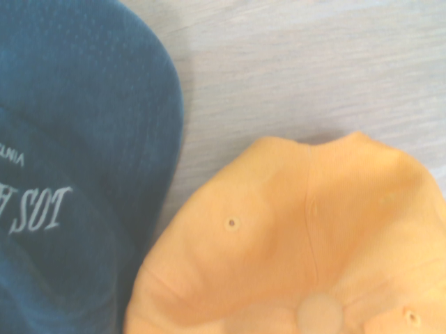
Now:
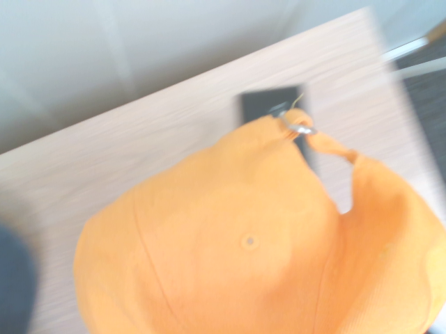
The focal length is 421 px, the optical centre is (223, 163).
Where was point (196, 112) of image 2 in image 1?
out of view
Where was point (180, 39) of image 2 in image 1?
out of view
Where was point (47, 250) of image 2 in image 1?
[196, 91]
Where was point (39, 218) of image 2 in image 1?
[190, 41]
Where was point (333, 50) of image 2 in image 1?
out of view
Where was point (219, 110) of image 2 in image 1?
out of view
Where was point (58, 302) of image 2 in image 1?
[202, 169]
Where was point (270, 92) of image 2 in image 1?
out of view
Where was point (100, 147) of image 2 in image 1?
out of view
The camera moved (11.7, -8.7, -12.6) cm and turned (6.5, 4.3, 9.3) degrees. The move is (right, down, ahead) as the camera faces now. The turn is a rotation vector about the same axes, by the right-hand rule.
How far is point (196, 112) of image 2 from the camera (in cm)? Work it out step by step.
Match in image 1: out of view, so can't triangulate
Depth by eye ~ 40.6 cm
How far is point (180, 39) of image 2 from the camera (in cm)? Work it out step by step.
Match in image 1: out of view, so can't triangulate
Depth by eye ~ 49.2 cm
